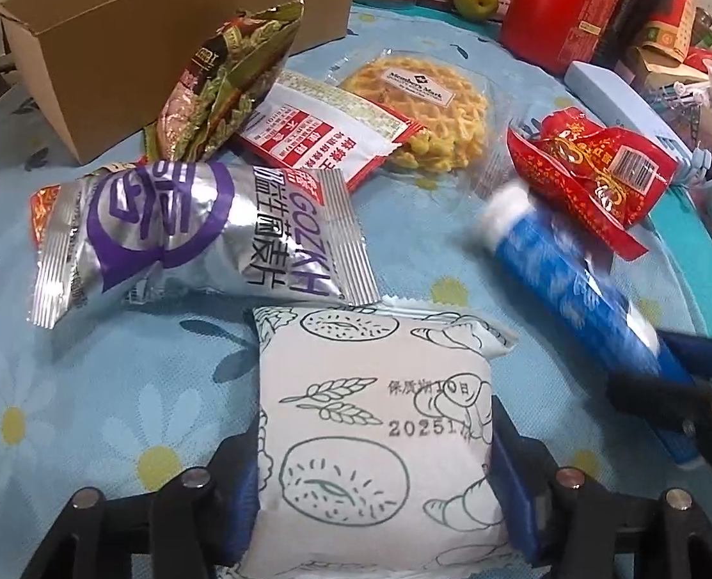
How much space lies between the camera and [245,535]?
0.066 meters

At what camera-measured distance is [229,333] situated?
13.5cm

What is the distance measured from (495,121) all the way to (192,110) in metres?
0.187

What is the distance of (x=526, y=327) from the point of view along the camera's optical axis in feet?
0.500

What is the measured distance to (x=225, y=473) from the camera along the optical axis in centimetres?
7.8

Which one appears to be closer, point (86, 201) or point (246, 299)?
point (86, 201)

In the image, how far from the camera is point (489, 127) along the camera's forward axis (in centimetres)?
22.9

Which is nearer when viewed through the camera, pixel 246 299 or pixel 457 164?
pixel 246 299

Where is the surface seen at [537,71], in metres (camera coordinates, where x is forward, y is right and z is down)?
(0.305, 0.170, -0.210)

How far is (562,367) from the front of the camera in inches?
5.70

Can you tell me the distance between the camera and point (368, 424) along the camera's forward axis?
8.5cm

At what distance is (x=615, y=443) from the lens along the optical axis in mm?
128

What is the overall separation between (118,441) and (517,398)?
14.6 cm

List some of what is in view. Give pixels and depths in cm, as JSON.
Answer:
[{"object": "wrapped waffle", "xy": [432, 102], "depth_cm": 19.0}, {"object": "red-and-white sachet", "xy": [316, 128], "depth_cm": 17.3}, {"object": "red packet", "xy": [591, 166], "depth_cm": 18.1}, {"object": "red canister", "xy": [565, 0], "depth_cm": 24.8}, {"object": "open cardboard box", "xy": [176, 12], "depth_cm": 15.2}, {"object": "silver-purple packet", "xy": [176, 237], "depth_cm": 11.2}]

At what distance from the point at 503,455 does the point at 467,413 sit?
0.046 feet

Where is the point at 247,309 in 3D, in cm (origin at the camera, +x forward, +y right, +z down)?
(14.2, -4.0, 0.7)

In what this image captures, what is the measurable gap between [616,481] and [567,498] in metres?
0.089

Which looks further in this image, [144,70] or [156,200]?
[144,70]
